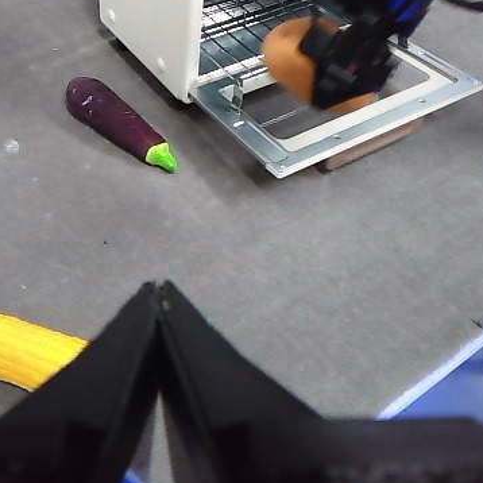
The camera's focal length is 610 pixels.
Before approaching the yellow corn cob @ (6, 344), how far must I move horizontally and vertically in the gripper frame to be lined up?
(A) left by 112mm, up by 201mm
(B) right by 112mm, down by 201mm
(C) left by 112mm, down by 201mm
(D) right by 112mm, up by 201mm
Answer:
(C) left by 112mm, down by 201mm
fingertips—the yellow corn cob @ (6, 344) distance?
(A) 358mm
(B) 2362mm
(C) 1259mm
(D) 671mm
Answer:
(A) 358mm
